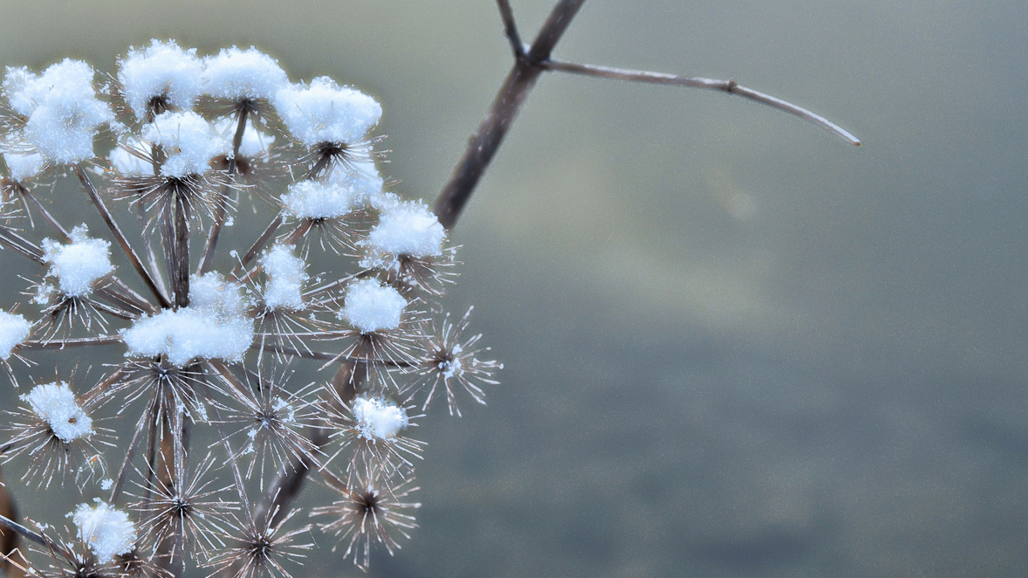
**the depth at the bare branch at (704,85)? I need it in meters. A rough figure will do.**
0.19 meters

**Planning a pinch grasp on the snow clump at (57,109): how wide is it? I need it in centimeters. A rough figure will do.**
2 centimeters

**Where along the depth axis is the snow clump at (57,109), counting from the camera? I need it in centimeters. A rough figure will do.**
19 centimeters

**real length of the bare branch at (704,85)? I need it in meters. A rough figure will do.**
0.05 meters

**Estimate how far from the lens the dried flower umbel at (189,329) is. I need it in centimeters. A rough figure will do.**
18 centimeters

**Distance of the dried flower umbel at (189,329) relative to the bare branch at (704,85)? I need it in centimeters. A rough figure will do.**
9 centimeters

